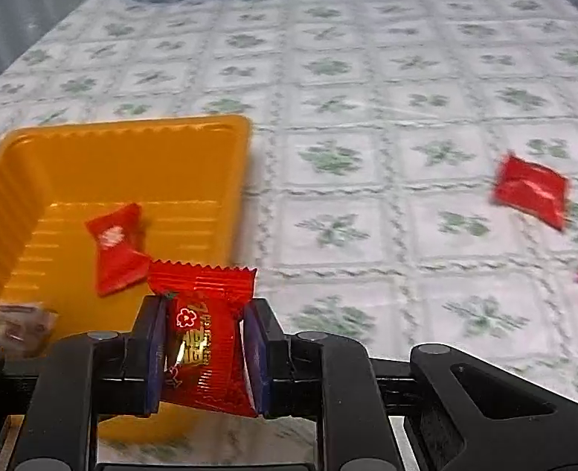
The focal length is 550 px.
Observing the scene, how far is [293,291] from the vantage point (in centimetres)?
37.9

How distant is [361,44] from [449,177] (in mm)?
272

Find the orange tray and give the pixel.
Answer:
(132, 140)

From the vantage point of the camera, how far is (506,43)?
628 mm

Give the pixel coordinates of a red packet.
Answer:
[532,190]

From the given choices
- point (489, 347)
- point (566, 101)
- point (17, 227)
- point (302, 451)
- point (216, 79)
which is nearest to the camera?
point (302, 451)

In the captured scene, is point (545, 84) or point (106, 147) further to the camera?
point (545, 84)

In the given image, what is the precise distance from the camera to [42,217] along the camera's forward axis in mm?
451

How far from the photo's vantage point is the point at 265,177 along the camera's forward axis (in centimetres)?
47.2

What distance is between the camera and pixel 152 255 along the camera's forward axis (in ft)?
1.35

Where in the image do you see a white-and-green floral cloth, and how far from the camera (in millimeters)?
(393, 125), 512 millimeters

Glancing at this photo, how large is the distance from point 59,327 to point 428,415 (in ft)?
1.10

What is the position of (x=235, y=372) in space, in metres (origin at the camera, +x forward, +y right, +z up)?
(0.130, -0.012, -0.033)

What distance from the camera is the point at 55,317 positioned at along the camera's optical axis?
36.3 cm

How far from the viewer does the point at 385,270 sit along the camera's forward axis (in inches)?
15.21

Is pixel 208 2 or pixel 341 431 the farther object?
pixel 208 2

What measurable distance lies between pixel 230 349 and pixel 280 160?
0.36 meters

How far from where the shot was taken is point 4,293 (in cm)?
38.6

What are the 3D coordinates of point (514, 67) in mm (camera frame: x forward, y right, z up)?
(579, 263, 182)

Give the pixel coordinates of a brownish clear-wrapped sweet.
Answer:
(21, 326)

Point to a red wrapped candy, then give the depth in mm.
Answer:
(203,337), 135 mm

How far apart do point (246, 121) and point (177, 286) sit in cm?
29.6
